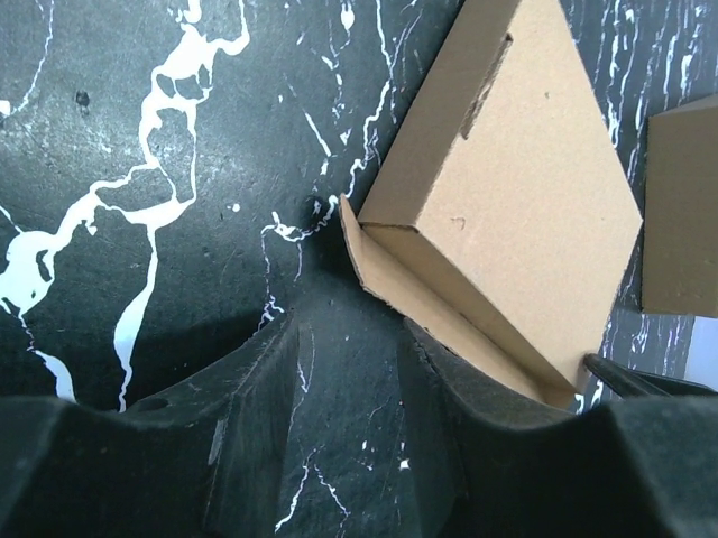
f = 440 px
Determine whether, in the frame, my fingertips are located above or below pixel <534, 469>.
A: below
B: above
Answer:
B
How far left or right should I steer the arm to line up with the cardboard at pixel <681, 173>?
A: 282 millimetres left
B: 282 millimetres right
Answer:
B
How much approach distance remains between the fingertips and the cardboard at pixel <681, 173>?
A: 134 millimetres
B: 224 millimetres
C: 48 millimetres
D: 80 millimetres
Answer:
B
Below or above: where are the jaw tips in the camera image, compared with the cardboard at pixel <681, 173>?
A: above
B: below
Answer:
B
